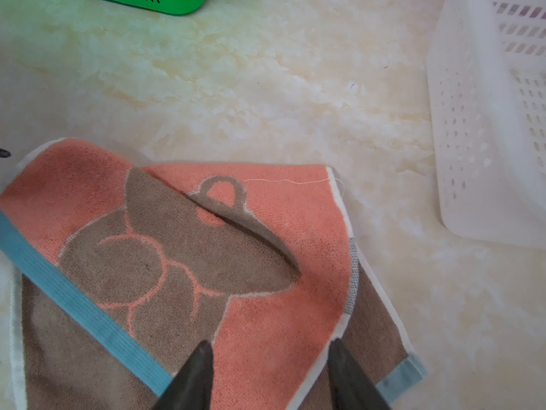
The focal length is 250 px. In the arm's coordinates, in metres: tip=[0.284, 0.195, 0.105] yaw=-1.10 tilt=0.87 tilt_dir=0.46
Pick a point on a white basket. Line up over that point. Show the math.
White basket: pixel (524, 56)
Where the gripper would land: (264, 342)
Error right in the image ≈ 0.271 m
Error up in the image ≈ 0.250 m
Image right, in the arm's axes = (cos(yaw), sin(yaw)) = (cos(-1.10), sin(-1.10)) = (0.454, -0.891)
Image up, in the arm's axes = (-sin(yaw), cos(yaw)) = (0.891, 0.454)
Move = error right × image right + error up × image up = 0.271 × (0.454, -0.891) + 0.250 × (0.891, 0.454) = (0.346, -0.128) m
Target = tip + move = (0.284, 0.195) + (0.346, -0.128) = (0.630, 0.067) m
Distance to move = √(0.346² + (-0.128)²) = 0.369 m
Lined up before moving (within 0.02 m)? 0.369 ≥ 0.02, so no
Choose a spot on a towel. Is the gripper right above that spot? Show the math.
Towel: pixel (163, 257)
Where the gripper would land: (264, 342)
Error right in the image ≈ -0.073 m
Error up in the image ≈ 0.052 m
Image right, in the arm's axes = (cos(yaw), sin(yaw)) = (cos(-1.10), sin(-1.10)) = (0.454, -0.891)
Image up, in the arm's axes = (-sin(yaw), cos(yaw)) = (0.891, 0.454)
Move = error right × image right + error up × image up = -0.073 × (0.454, -0.891) + 0.052 × (0.891, 0.454) = (0.013, 0.089) m
Target = tip + move = (0.284, 0.195) + (0.013, 0.089) = (0.297, 0.284) m
Distance to move = √(0.013² + 0.089²) = 0.090 m
Lined up (within 0.02 m)? 0.090 ≥ 0.02, so no
